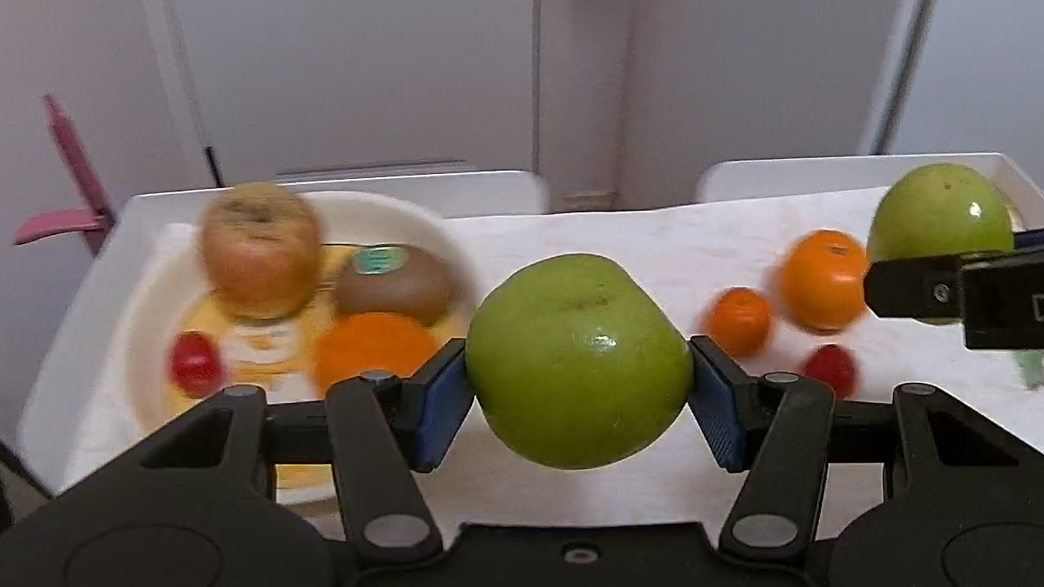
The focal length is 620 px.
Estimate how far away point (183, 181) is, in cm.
121.9
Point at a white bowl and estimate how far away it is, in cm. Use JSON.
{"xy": [141, 300], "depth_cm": 26.9}
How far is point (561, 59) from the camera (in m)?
1.27
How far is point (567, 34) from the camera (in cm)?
123.7
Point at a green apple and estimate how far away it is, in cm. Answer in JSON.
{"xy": [580, 360], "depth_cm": 11.8}
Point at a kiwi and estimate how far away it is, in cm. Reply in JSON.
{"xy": [394, 285], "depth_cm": 28.9}
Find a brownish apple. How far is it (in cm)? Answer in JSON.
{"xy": [261, 247], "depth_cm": 27.1}
